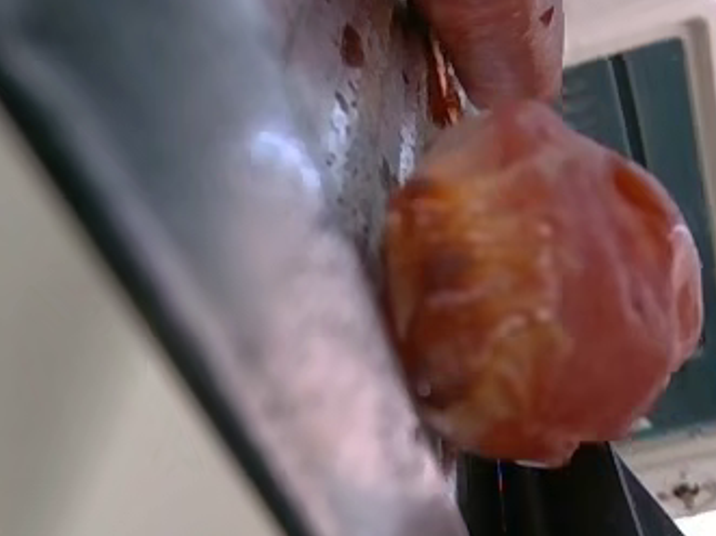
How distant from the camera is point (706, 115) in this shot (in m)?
0.349

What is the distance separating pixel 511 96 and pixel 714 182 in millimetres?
302

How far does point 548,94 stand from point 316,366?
0.064 m

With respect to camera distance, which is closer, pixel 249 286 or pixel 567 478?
pixel 249 286

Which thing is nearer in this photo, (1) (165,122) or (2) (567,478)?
(1) (165,122)

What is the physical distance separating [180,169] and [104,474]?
0.174 metres

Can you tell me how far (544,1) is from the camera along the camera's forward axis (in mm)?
87

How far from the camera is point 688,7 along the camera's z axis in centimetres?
32.1

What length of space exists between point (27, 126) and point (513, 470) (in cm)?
4.8

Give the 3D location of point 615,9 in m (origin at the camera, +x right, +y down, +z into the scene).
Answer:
(0.100, -0.100, 0.327)

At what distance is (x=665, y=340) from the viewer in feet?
0.209

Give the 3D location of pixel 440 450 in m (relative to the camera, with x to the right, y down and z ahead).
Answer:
(0.006, 0.013, 0.062)

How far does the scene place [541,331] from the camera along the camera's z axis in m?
0.059

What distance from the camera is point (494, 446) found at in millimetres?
62

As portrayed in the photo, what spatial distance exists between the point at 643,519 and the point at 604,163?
0.093ft

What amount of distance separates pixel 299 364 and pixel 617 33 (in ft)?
1.035

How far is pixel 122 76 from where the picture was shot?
4.2 cm

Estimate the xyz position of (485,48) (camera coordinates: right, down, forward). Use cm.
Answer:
(1.4, -2.3, 9.1)

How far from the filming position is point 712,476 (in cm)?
47.1

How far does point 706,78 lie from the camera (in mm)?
339
